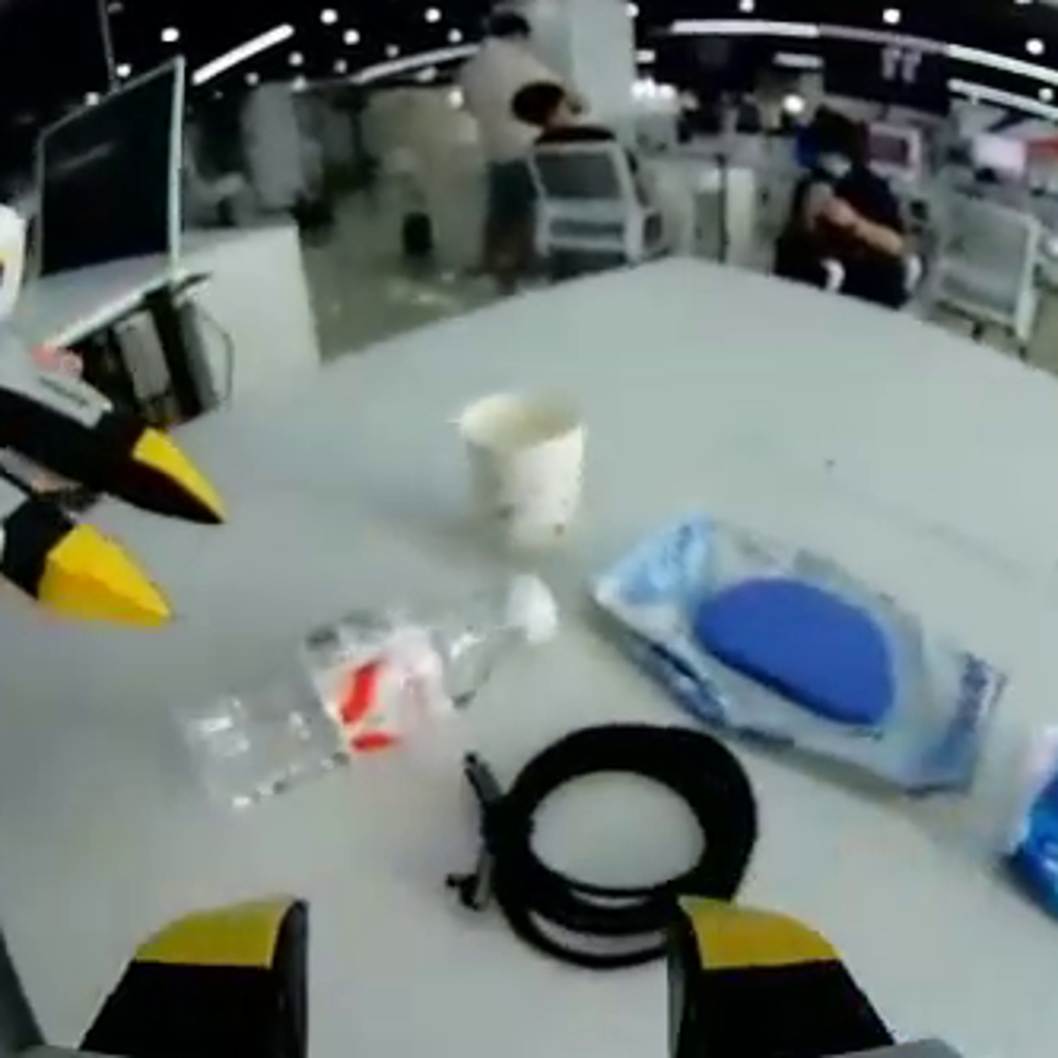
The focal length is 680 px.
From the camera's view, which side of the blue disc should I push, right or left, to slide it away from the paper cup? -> left
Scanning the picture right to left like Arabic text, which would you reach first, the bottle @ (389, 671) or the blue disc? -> the blue disc
